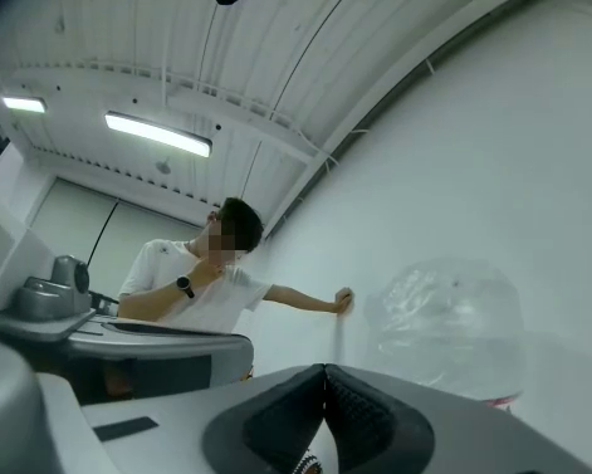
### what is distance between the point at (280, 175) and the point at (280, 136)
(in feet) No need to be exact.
~2 ft.

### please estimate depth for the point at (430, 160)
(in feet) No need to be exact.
~2 ft.

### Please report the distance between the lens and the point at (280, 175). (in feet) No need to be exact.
~8 ft.

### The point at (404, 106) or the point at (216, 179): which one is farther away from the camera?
The point at (216, 179).

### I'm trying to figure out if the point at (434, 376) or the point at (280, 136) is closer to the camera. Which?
The point at (434, 376).

